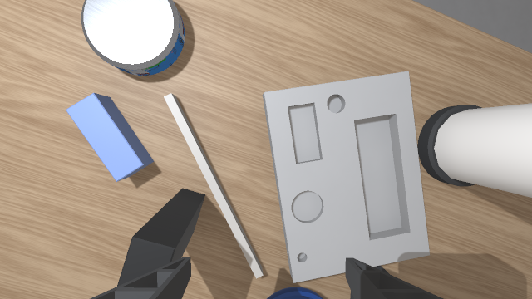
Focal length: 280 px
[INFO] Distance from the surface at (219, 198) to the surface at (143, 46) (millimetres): 159
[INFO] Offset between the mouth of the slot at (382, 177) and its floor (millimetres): 16
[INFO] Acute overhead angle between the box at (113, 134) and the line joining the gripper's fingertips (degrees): 58
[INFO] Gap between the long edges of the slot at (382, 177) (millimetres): 46
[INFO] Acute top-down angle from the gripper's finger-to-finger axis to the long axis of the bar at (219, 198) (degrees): 64
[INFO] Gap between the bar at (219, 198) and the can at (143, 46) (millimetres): 26
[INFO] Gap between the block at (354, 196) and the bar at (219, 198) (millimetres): 30
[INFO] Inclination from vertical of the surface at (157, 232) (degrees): 0
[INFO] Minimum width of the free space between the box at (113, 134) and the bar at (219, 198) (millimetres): 42
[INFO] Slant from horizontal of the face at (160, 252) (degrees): 0
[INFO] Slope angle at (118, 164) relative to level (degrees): 0
